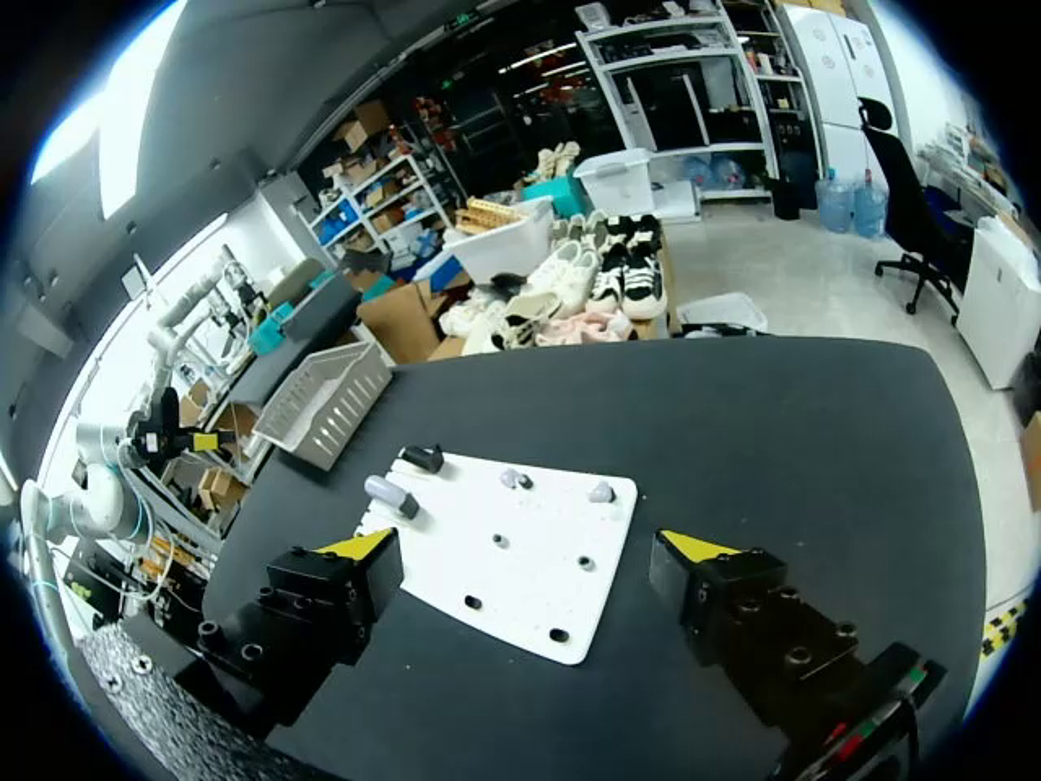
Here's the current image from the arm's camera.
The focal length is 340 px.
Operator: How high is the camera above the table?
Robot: about 264 mm
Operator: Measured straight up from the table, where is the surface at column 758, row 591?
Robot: about 162 mm
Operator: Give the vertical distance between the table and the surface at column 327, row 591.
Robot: about 210 mm
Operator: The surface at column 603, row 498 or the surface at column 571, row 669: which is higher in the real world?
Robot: the surface at column 603, row 498
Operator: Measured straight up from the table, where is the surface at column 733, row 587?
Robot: about 167 mm
